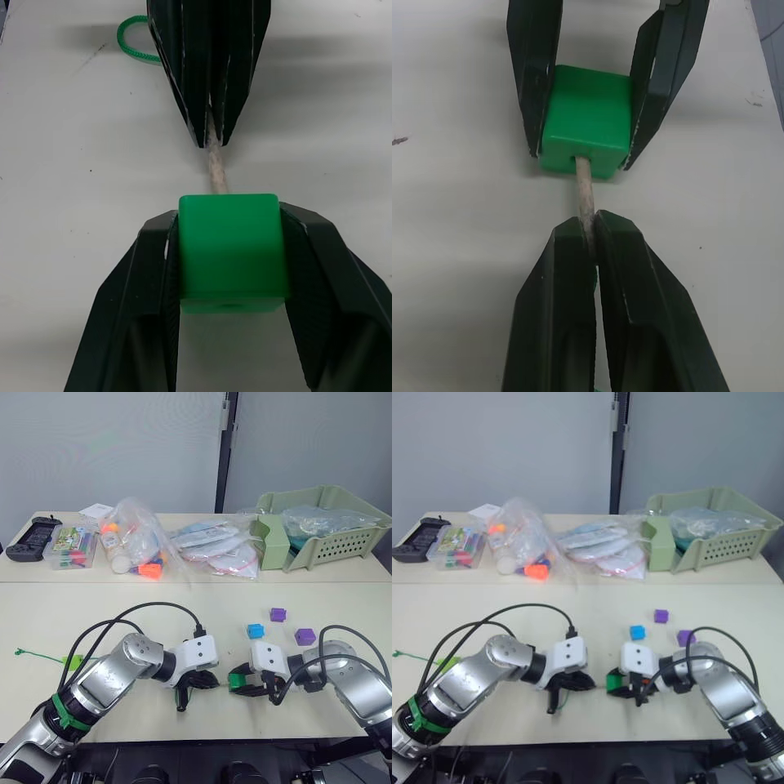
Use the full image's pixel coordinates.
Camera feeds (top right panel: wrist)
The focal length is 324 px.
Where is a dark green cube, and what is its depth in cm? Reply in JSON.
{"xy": [587, 122], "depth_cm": 10.5}
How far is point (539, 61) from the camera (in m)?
0.097
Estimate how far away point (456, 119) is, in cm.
13.3
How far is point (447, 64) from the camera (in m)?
0.145
